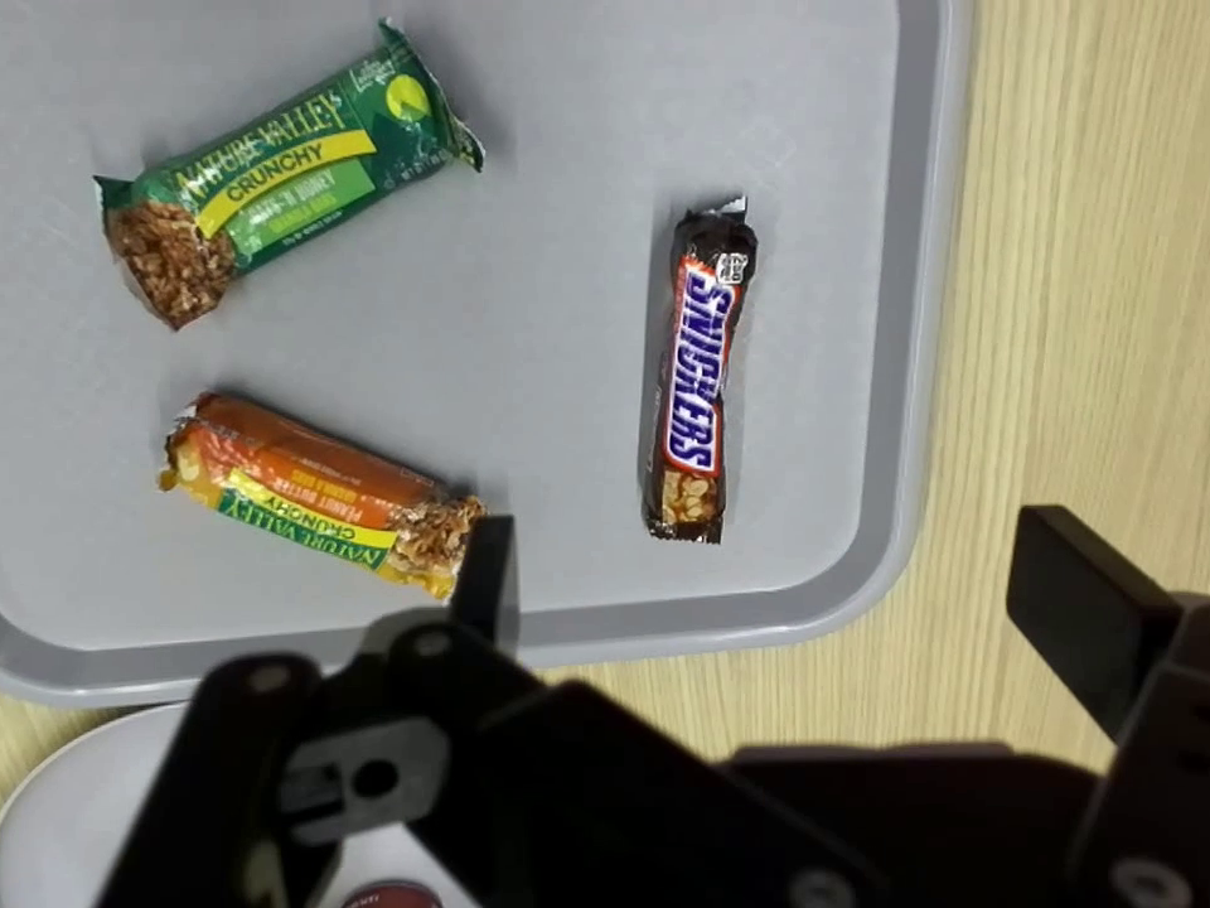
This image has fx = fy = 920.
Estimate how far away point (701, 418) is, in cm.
34.7
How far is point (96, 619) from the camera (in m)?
0.400
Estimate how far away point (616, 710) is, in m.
0.097
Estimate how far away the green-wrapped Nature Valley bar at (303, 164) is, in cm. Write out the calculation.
True size ~ 12.3 cm
Edges: (123, 263), (441, 90)
Apparent size = sqrt((441 - 123)**2 + (263 - 90)**2) = 362 px
Distance from the camera = focal length * true size / apparent size = 920 * 12.3 / 362 = 31.3 cm
